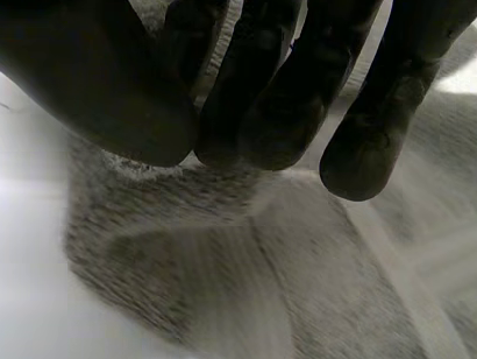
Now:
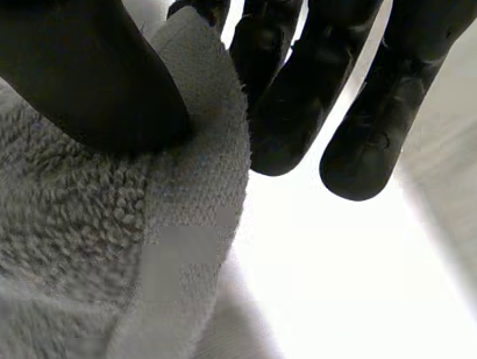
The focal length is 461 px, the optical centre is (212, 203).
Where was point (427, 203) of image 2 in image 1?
out of view
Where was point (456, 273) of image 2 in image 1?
out of view
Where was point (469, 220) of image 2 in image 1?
out of view
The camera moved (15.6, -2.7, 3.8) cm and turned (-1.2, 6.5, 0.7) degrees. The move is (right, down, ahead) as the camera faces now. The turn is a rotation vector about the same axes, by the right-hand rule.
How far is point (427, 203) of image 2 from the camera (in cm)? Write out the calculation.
Same point in image 1: out of view, so can't triangulate
Estimated depth ≈ 54.9 cm
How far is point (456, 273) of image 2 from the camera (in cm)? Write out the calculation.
Same point in image 1: out of view, so can't triangulate
Estimated depth ≈ 50.0 cm
